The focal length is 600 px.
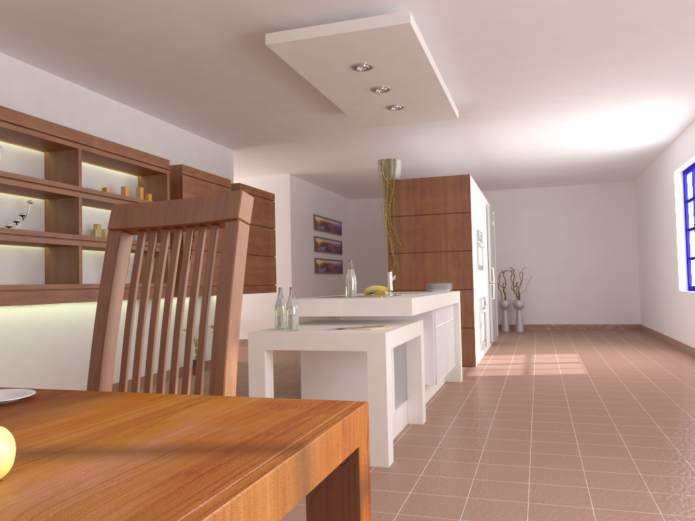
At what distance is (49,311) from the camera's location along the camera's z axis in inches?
172

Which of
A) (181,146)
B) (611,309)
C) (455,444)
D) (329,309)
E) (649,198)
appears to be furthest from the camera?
(611,309)

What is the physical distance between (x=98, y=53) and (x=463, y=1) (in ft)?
8.04

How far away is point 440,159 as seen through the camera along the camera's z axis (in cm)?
792

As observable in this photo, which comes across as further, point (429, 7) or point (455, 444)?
point (429, 7)

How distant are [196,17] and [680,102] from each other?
4.45 m

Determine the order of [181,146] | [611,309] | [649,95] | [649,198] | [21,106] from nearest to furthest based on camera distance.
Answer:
[21,106] → [649,95] → [181,146] → [649,198] → [611,309]

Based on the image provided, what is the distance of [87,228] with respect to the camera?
4.68 m

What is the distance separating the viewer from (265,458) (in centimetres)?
52

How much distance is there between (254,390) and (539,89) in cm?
361

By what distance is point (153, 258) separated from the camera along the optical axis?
3.86ft

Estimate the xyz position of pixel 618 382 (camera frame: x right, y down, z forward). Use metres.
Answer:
(2.30, 1.03, 5.10)

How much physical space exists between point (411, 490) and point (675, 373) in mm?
3999

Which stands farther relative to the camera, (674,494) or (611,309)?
(611,309)

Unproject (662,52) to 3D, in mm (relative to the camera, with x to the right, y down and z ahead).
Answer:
(2268, -1497, 4331)

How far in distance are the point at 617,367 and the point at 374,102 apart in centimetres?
354

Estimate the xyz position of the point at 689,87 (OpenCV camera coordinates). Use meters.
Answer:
(2.93, -1.48, 5.16)

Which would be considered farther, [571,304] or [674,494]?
[571,304]

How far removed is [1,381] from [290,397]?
201 cm

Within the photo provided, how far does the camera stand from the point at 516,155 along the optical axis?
7.81 metres

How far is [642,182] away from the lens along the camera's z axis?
9.41 metres

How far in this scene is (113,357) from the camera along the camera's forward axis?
1183 millimetres

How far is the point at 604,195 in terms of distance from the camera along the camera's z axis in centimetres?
1025
